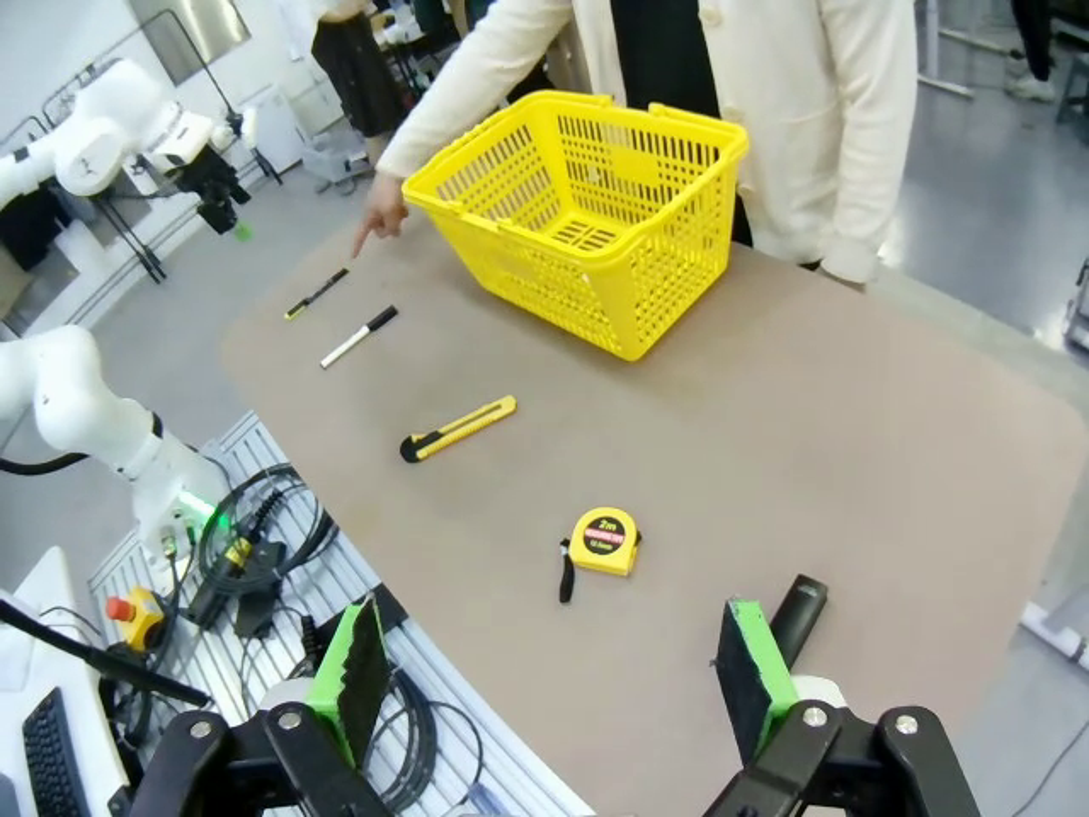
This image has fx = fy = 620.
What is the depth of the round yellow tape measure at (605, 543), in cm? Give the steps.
Physical size: about 7.6 cm
Edges: (563, 564), (637, 529)
Apparent size = sqrt((637 - 563)^2 + (564 - 529)^2) = 82 px
Distance from the camera = focal length * physical size / apparent size = 620 * 7.6 / 82 = 57.5 cm
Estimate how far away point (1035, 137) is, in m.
2.068
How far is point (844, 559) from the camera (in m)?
0.487
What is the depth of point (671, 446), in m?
0.607
